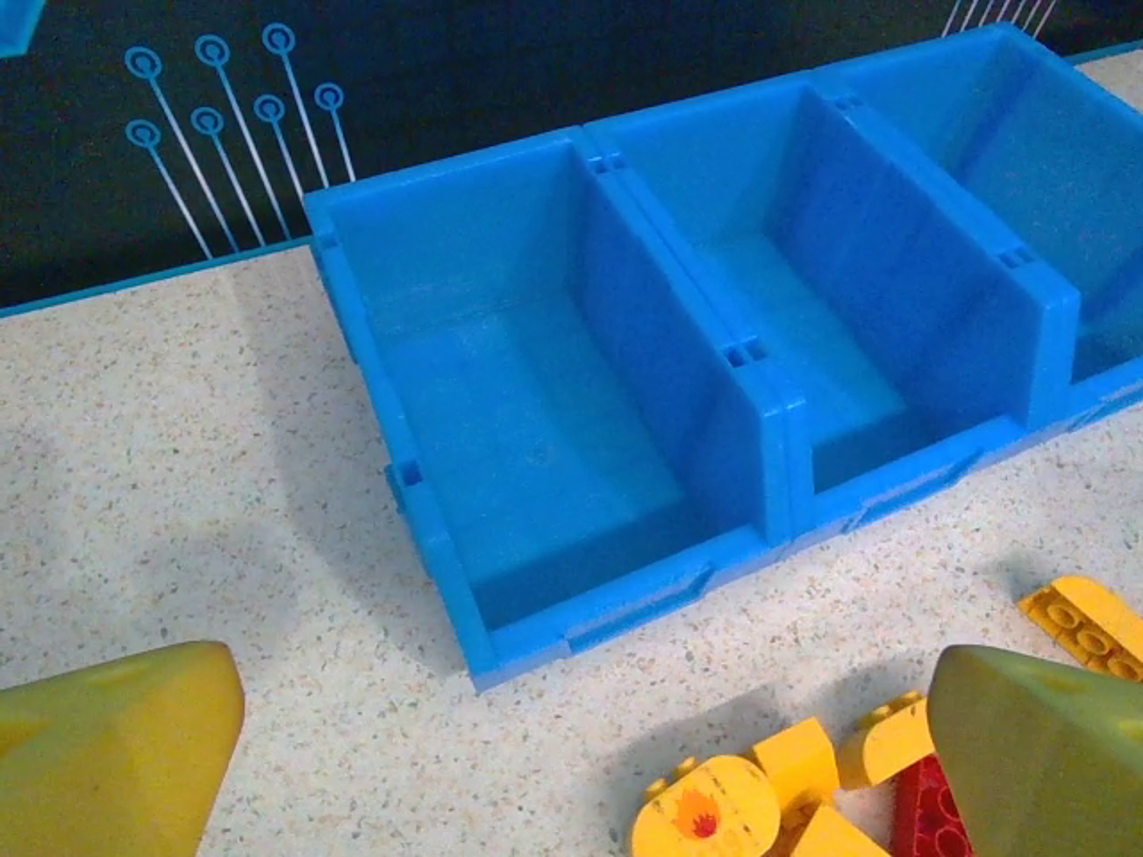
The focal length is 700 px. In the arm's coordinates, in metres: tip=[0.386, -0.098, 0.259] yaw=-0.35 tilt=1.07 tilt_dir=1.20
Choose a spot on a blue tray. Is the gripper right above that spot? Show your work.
Blue tray: pixel (617, 250)
Spot straight below the gripper: (556, 830)
Gap right in the image ≈ 0.023 m
Gap up in the image ≈ 0.254 m
Image right, in the arm's axes = (cos(yaw), sin(yaw)) = (cos(-0.35), sin(-0.35)) = (0.939, -0.343)
Image up, in the arm's axes = (-sin(yaw), cos(yaw)) = (0.343, 0.939)
Move = gap right × image right + gap up × image up = 0.023 × (0.939, -0.343) + 0.254 × (0.343, 0.939) = (0.109, 0.231) m
Target = tip + move = (0.386, -0.098) + (0.109, 0.231) = (0.495, 0.133) m
Length of the move = √(0.109² + 0.231²) = 0.255 m
Lined up (within 0.02 m)? 0.255 ≥ 0.02, so no
